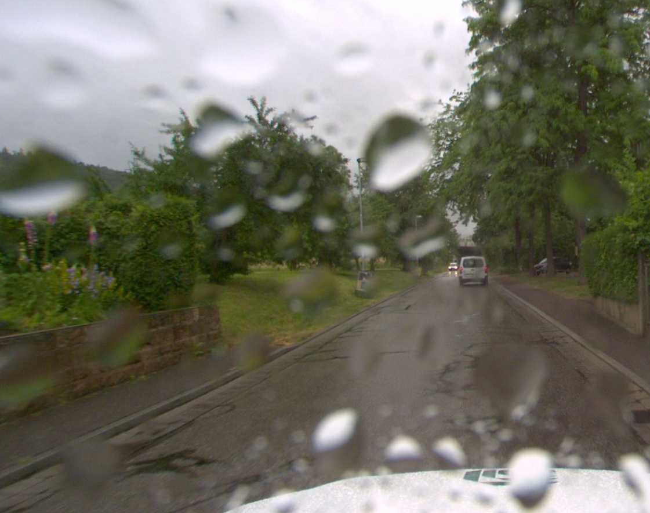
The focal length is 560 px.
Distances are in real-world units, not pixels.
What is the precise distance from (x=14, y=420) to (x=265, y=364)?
3711 mm

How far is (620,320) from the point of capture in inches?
427

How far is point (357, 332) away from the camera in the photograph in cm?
1352

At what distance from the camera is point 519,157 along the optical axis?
27364 mm

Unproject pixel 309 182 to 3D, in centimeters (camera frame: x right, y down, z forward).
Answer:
(-30, -235, 1917)

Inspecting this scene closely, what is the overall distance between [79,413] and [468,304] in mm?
13843

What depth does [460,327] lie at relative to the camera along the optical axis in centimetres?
1237

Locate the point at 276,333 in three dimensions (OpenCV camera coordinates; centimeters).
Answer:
(-96, 179, 1437)

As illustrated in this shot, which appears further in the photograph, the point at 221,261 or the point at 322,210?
the point at 322,210

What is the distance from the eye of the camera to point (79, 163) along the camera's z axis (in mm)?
18699

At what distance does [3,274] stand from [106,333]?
166 cm

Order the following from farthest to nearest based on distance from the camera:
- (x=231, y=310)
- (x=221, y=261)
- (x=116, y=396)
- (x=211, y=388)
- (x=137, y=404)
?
(x=221, y=261), (x=231, y=310), (x=211, y=388), (x=116, y=396), (x=137, y=404)

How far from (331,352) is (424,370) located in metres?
3.04

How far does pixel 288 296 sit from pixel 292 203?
344 cm

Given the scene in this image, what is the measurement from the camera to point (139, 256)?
11098 mm

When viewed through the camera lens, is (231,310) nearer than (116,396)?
No

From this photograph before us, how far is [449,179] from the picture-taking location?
157 feet

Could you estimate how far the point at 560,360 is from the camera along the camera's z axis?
25.0ft

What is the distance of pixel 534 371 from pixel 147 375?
5.57 meters

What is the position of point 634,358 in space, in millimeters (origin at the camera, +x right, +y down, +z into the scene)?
(4398, 1479, 7267)

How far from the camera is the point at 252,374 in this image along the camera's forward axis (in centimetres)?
945

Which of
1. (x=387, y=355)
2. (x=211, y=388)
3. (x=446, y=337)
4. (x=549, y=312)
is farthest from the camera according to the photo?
(x=549, y=312)
